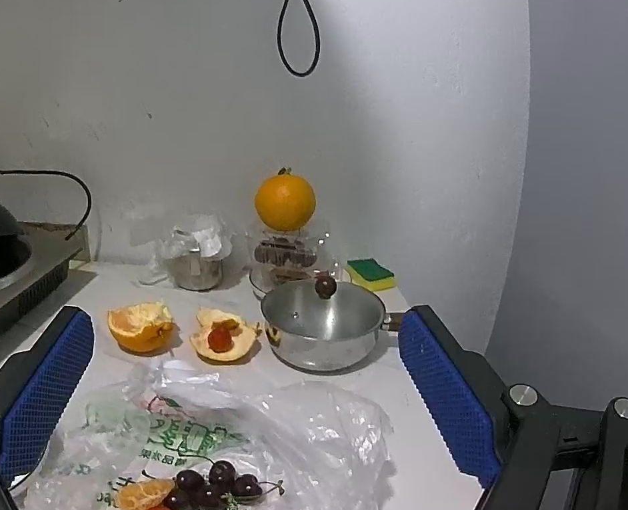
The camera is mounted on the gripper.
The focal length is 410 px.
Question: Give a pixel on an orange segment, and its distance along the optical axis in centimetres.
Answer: (x=140, y=497), 27.2 cm

